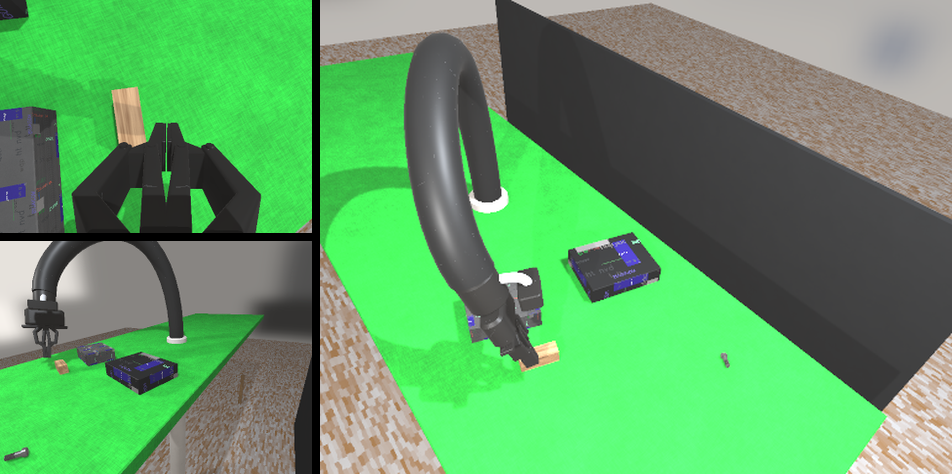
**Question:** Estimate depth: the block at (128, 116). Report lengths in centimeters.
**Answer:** 15.0

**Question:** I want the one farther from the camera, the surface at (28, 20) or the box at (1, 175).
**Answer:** surface at (28, 20)

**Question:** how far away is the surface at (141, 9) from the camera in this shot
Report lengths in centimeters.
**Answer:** 18.2

